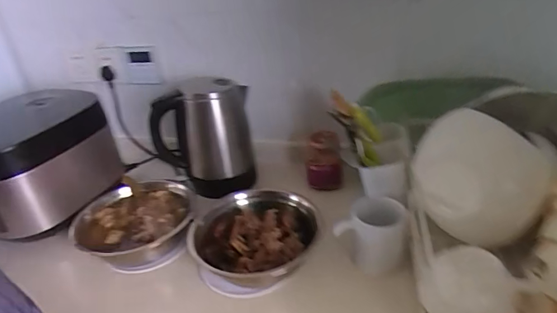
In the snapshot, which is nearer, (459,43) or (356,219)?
(356,219)

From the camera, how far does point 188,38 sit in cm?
87.1

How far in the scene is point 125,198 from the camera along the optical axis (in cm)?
74.5

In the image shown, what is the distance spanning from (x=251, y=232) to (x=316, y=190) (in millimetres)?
209

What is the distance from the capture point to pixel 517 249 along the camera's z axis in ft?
1.715

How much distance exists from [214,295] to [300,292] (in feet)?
0.426

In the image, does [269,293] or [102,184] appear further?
[102,184]

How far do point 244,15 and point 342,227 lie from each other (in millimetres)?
437

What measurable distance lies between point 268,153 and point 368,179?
34.3 cm

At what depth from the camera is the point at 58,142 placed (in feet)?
2.264

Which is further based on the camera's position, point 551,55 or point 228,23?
point 551,55

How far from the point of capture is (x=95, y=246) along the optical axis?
0.632m

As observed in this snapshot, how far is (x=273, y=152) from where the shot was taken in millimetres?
906

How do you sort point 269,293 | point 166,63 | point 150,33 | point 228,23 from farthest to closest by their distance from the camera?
point 166,63
point 150,33
point 228,23
point 269,293

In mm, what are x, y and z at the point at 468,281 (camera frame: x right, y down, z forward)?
(219, 145, 448)

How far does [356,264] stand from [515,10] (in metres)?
0.625

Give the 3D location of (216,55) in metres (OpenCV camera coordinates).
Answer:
(-0.146, -0.240, 0.919)

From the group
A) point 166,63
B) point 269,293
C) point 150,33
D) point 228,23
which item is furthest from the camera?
point 166,63

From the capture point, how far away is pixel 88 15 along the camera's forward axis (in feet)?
2.801

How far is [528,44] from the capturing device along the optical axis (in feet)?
2.883

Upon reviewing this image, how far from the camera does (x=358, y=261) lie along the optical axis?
22.96 inches

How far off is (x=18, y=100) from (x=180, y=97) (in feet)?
1.215

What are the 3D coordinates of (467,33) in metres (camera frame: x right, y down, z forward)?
(0.392, -0.256, 0.807)
